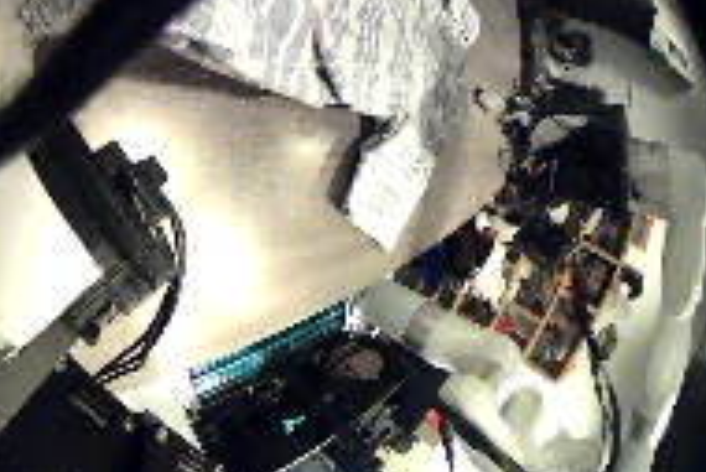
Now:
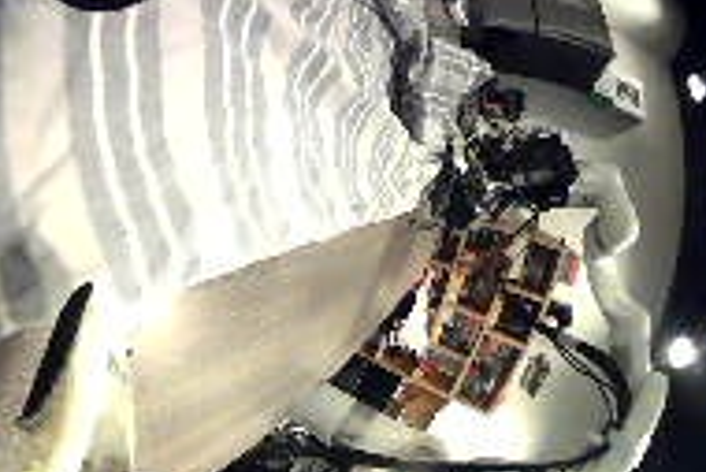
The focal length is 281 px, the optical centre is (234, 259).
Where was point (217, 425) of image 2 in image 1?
[299, 254]
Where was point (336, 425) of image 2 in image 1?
[407, 316]
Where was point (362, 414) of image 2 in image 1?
[430, 309]
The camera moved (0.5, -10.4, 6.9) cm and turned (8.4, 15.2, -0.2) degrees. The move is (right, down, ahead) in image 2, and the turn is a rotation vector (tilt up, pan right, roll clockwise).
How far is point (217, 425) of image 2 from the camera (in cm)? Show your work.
Match in image 1: (299, 254)
Lens distortion: too large to triangulate
Estimated depth ≈ 21.8 cm
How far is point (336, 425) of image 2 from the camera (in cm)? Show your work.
Match in image 1: (407, 316)
Lens distortion: too large to triangulate
Estimated depth ≈ 40.3 cm
